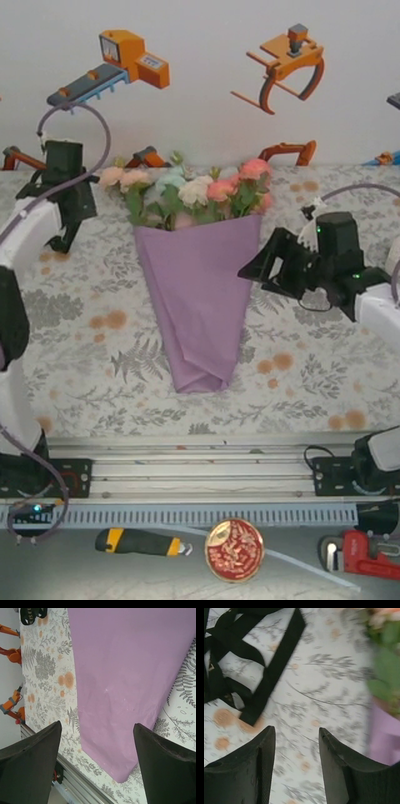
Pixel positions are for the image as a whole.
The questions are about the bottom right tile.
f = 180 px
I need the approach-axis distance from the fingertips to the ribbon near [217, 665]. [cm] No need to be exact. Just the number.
12
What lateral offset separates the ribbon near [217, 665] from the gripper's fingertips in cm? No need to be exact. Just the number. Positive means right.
-11
